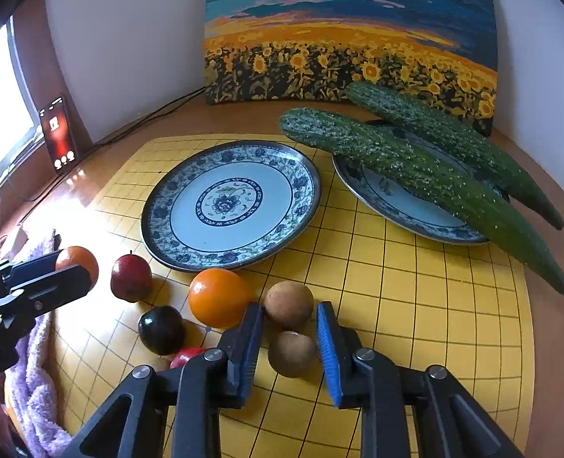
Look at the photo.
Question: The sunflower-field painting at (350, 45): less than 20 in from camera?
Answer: Yes

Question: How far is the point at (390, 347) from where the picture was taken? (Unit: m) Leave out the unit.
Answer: 0.113

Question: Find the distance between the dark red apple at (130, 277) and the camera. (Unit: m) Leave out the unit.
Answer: 0.131

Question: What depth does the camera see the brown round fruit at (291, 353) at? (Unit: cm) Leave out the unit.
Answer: 10.1

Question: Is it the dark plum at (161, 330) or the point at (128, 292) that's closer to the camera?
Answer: dark plum at (161, 330)

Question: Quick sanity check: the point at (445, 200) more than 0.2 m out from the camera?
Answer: No

